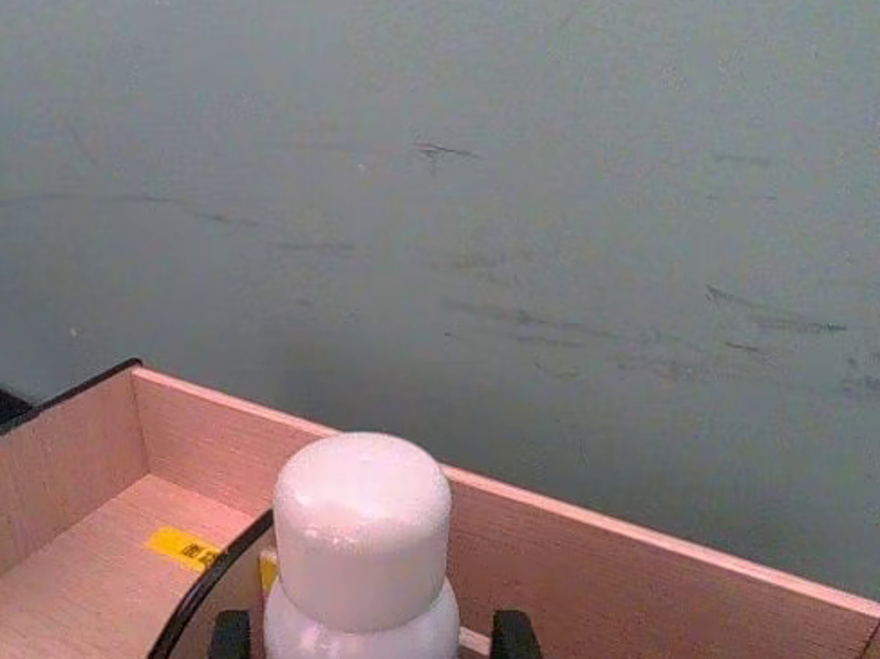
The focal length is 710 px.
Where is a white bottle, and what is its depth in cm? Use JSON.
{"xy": [362, 625], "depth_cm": 13.9}
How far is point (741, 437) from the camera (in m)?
0.249
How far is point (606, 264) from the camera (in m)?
0.250
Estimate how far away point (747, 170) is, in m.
0.212
